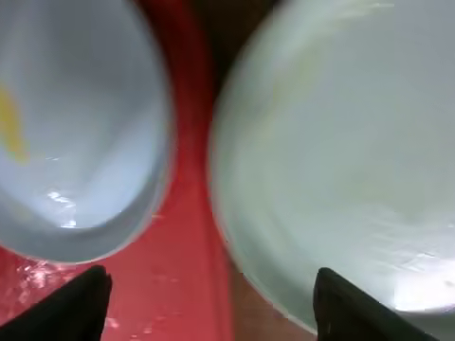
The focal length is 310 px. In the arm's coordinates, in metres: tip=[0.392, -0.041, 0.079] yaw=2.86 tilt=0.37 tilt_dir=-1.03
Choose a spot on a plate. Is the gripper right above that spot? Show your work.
Plate: at (362, 152)
Spot straight below the gripper: (248, 209)
Offset right in the image: about 0.054 m
Offset up in the image: about 0.033 m
Image right, in the arm's axes = (cos(yaw), sin(yaw)) = (cos(2.86), sin(2.86)) = (-0.961, 0.278)
Image up, in the arm's axes = (-sin(yaw), cos(yaw)) = (-0.278, -0.961)
Move = offset right * image right + offset up * image up = 0.054 * (-0.961, 0.278) + 0.033 * (-0.278, -0.961) = (-0.061, -0.017) m
Goal = tip + move = (0.392, -0.041) + (-0.061, -0.017) = (0.331, -0.058) m
Distance to move = sqrt((-0.061)^2 + (-0.017)^2) = 0.063 m
Lined up (within 0.02 m)? 0.063 >= 0.02, so no
